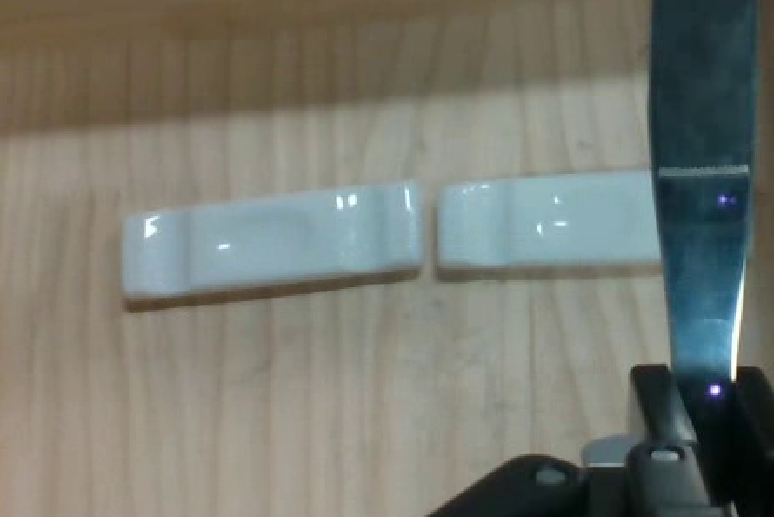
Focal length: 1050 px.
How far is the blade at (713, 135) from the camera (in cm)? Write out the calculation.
Real size ~ 1.7 cm
Edge pixels: (650, 134), (756, 136)
Size in pixels = sqrt((756 - 650)**2 + (136 - 134)**2) = 106 px
Depth = focal length * real size / size in pixels = 1050 * 1.7 / 106 = 16.8 cm
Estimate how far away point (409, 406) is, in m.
0.38
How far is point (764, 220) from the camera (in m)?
0.38
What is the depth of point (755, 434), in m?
0.15
